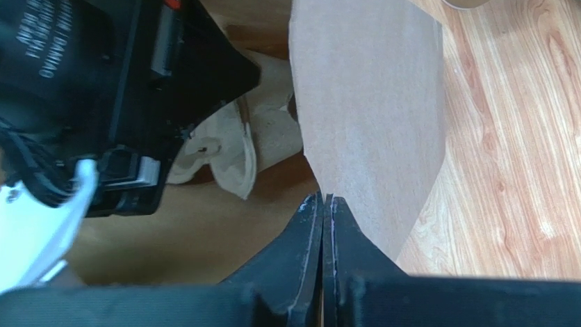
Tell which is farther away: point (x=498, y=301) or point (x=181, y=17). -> point (x=181, y=17)
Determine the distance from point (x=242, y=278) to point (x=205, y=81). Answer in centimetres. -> 15.6
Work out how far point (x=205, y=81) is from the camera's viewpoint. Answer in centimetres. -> 22.4
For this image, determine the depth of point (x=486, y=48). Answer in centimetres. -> 46.0
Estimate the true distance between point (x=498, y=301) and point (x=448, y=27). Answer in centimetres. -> 48.4
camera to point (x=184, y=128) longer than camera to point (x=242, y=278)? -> Yes
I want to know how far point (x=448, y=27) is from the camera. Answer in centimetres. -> 46.5
